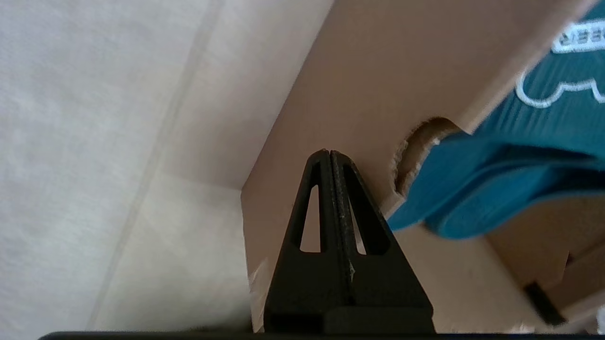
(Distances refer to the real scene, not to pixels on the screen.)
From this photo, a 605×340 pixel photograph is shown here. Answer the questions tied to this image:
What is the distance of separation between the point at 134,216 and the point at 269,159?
135mm

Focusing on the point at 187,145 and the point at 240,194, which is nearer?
the point at 187,145

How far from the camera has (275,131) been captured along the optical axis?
22.8 centimetres

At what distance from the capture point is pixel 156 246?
300mm

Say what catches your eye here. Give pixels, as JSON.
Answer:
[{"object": "shoe", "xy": [496, 175]}]

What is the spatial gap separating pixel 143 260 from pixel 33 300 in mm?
126

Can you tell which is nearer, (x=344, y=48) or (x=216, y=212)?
(x=344, y=48)

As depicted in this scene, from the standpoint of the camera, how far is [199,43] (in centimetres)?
18.1

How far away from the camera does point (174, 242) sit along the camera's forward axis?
11.86 inches

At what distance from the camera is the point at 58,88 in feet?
0.598

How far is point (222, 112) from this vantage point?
0.215 meters

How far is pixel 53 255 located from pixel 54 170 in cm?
11.0

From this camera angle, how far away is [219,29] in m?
0.179

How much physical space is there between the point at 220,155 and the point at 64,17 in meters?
0.121

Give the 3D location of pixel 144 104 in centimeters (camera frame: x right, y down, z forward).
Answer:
(-10.1, -4.4, 20.0)

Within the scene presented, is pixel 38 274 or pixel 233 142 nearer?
pixel 233 142

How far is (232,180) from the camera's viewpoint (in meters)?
0.261

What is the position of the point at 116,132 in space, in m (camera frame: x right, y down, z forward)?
(-0.126, -0.027, 0.209)
